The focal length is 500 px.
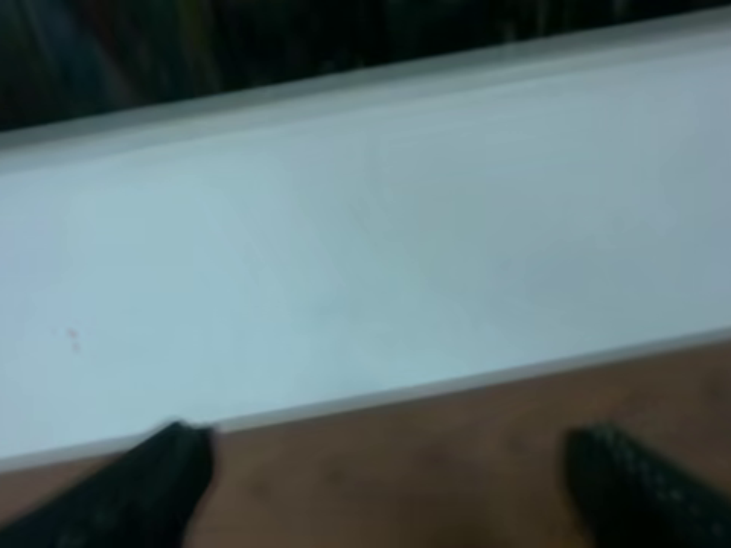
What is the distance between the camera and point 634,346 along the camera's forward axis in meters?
0.63

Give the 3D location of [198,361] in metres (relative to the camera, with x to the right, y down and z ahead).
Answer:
(-0.199, 0.105, 0.604)

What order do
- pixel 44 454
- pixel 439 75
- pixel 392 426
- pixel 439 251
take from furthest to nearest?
pixel 44 454 → pixel 392 426 → pixel 439 251 → pixel 439 75

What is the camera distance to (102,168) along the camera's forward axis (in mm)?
479

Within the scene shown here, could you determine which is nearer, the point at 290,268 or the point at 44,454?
the point at 290,268

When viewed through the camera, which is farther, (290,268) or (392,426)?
(392,426)

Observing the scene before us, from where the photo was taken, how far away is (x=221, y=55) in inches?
18.34

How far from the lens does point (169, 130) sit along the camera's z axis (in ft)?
1.52

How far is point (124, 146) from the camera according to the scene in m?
0.47

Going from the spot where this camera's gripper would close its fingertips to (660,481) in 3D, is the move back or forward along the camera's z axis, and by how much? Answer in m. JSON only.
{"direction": "back", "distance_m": 0.026}

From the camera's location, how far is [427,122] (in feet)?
1.53

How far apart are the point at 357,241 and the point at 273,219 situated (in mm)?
89

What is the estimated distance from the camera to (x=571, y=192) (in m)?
0.51

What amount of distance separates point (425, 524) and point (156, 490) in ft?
1.53

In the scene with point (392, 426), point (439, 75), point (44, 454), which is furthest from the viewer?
point (44, 454)

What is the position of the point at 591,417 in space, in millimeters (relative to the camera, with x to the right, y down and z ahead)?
(258, 163, 546)

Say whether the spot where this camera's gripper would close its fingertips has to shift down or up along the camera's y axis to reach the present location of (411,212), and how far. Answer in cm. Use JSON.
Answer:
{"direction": "up", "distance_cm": 9.8}

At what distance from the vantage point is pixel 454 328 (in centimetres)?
59.7

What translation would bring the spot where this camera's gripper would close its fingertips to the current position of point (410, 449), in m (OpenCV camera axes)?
(0.048, 0.166, 0.463)

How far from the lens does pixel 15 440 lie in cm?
65.6

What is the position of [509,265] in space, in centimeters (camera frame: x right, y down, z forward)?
(16.5, -1.0, 55.5)

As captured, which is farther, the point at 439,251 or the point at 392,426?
the point at 392,426

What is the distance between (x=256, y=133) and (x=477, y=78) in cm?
21.1

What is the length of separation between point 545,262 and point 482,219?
0.10 m

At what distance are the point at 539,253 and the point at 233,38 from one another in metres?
0.38

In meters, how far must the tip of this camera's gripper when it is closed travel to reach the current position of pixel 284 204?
0.43

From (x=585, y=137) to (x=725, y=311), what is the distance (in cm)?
33.1
